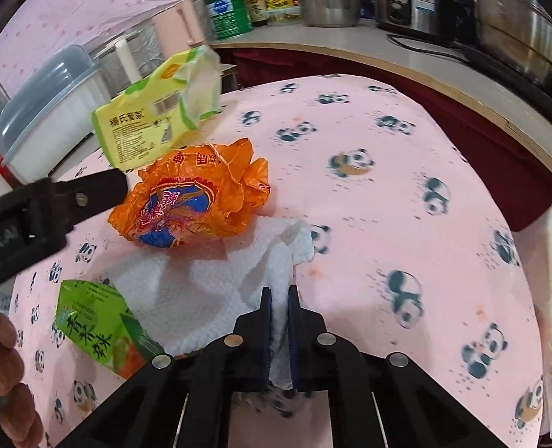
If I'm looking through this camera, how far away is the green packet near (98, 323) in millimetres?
114
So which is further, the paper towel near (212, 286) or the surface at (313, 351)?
paper towel near (212, 286)
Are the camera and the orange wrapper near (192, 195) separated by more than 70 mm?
Yep.
